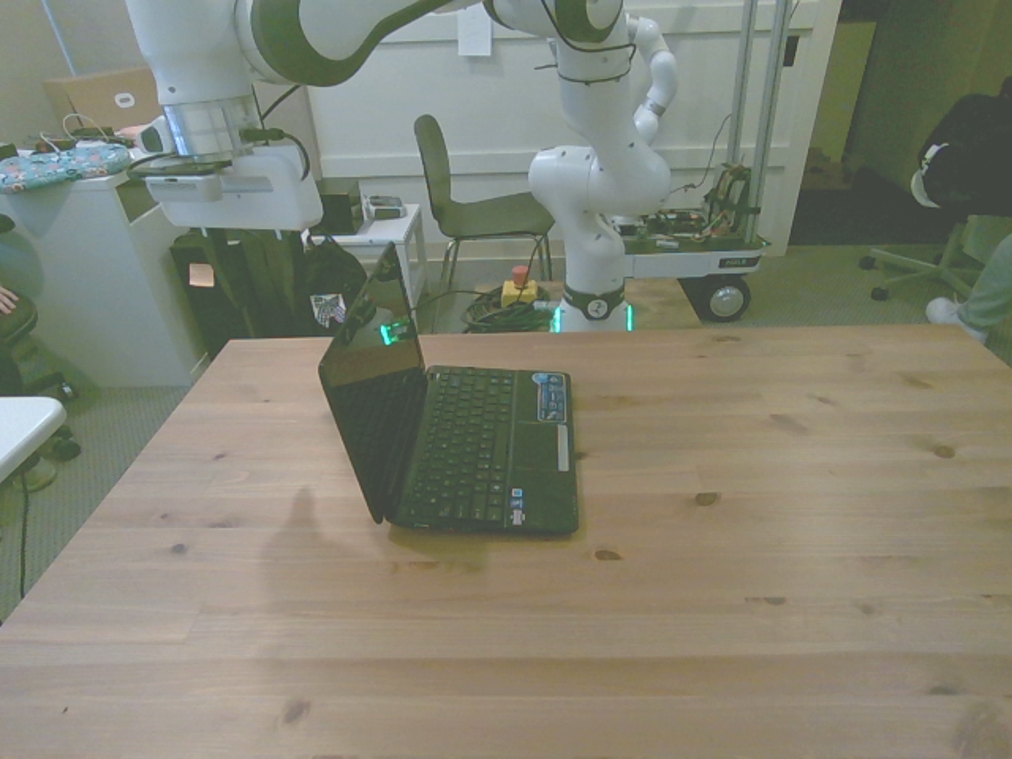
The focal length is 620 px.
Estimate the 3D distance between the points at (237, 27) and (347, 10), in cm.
11.9
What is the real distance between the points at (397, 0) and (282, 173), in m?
0.199
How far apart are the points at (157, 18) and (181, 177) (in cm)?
16.0
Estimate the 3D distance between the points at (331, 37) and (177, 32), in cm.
13.7
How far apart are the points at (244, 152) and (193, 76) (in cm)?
7.4
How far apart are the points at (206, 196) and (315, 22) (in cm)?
22.4
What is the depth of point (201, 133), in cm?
59.1
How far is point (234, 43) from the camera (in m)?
0.590
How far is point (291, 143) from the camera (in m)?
0.597
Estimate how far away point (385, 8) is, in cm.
58.8
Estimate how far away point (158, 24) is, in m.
0.546
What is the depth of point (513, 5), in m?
0.826
